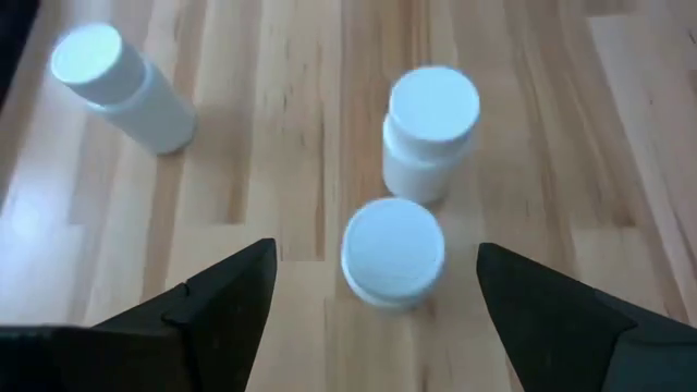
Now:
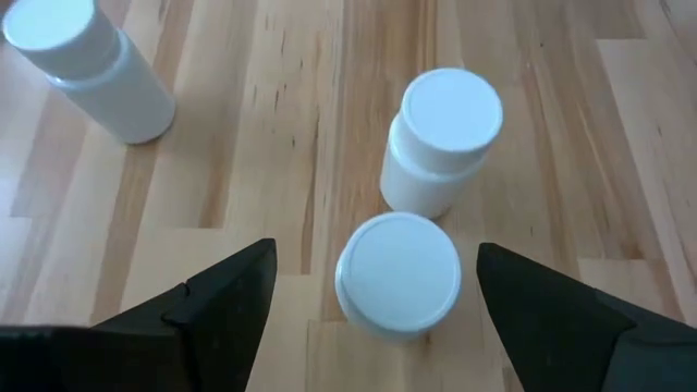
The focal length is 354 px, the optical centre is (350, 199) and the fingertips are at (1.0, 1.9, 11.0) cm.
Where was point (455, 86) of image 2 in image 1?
[434, 82]
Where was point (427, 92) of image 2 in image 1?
[410, 90]
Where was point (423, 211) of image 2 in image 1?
[417, 196]
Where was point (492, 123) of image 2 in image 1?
[471, 113]
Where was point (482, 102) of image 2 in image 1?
[460, 96]
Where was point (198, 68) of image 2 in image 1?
[213, 79]
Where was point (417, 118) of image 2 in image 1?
[402, 113]
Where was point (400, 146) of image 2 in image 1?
[391, 139]
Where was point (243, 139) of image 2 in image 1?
[257, 141]
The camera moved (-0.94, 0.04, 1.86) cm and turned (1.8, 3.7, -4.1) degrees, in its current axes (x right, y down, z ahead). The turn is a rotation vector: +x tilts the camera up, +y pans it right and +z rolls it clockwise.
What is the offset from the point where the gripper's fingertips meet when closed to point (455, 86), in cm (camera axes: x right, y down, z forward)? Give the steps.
In image 1: (434, 82)
Lens distortion: small
Without the rotation = (434, 82) rotated by (-1.8, -3.7, 4.1) degrees = (417, 101)
Disparity in x = 417 - 455 = -38 px
Pixels from centre = 417 - 350 = 67 px
Depth = (focal length × move right - pixels from centre × move ahead) / disparity = (354 × (-0.94) - 67 × 1.86) / (-38) = (-332.76 - 124.62) / (-38) = -457.38 / (-38) = 12.0 cm
Right of the camera = (x - centre x) × depth / focal length = (455 - 350) × 12.0 / 354 = 3.6 cm
Down from the camera = (y - centre y) × depth / focal length = (86 - 199) × 12.0 / 354 = -3.8 cm
Offset = (right, down, depth) - fingertips = (3.6, -3.8, 12.0) - (1.0, 1.9, 11.0) = (2.6, -5.7, 1.0) cm
Would the fingertips close on that exact spot? no
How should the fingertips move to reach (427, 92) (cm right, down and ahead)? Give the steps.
In image 1: (410, 90)
Lens distortion: small
Without the rotation = (410, 90) rotated by (-1.8, -3.7, 4.1) degrees = (393, 107)
Disparity in x = 393 - 427 = -34 px
Pixels from centre = 393 - 350 = 43 px
Depth = (focal length × move right - pixels from centre × move ahead) / disparity = (354 × (-0.94) - 43 × 1.86) / (-34) = (-332.76 - 79.98) / (-34) = -412.74 / (-34) = 12.1 cm
Right of the camera = (x - centre x) × depth / focal length = (427 - 350) × 12.1 / 354 = 2.6 cm
Down from the camera = (y - centre y) × depth / focal length = (92 - 199) × 12.1 / 354 = -3.7 cm
Offset = (right, down, depth) - fingertips = (2.6, -3.7, 12.1) - (1.0, 1.9, 11.0) = (1.6, -5.6, 1.1) cm
Would the fingertips close on that exact spot? no
